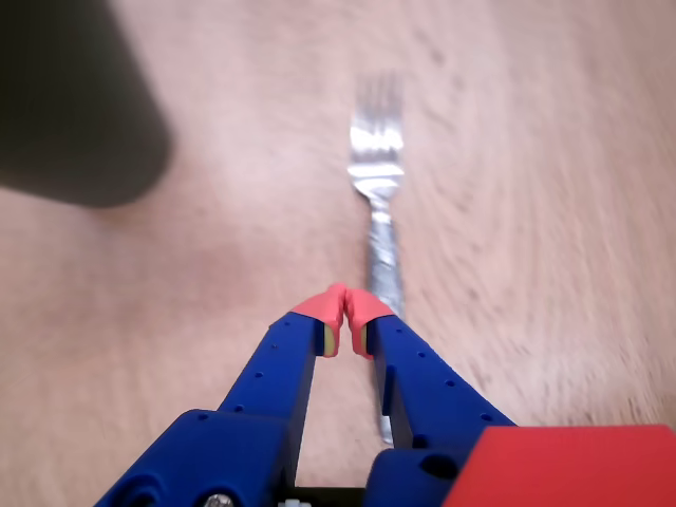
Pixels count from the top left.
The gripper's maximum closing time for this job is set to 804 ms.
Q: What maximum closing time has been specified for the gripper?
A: 804 ms
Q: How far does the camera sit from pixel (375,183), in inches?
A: Approx. 13.3 in.
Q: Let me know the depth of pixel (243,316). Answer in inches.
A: Approx. 12.4 in.
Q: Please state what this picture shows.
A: The picture shows a metal fork lying on a light wood-look surface beneath a blue gripper with red tips, with a dark, rounded object at the upper left.
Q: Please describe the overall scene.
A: A blue gripper with red fingertips extends from the bottom of the view over a light brown, wood-look surface. A silver-coloured fork lies beneath it with its tines pointing toward the top of the image. A dark, smooth object with a rounded end is partly visible at the upper left, and a red, flat-sided shape appears at the lower right.
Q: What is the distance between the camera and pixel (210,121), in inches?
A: Approx. 13.0 in.
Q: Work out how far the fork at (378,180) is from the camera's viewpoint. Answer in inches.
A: Approx. 13.4 in.
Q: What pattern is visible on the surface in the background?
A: The surface has a wood-grain pattern with darker streaks.
